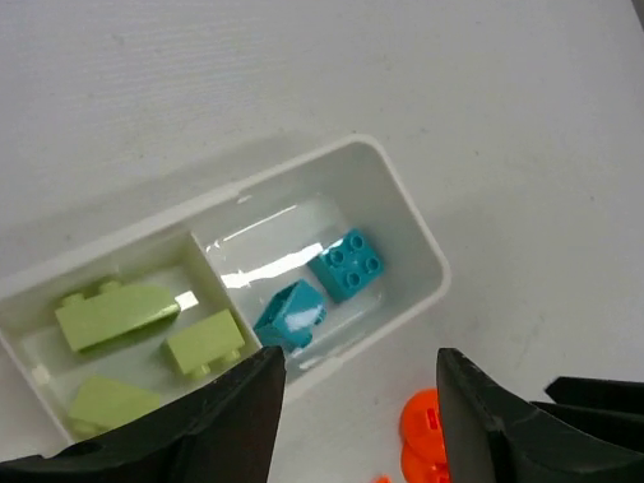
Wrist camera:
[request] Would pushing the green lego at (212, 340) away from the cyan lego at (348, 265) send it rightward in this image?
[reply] No.
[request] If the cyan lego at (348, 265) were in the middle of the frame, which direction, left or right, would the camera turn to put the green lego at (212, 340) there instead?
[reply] Left.
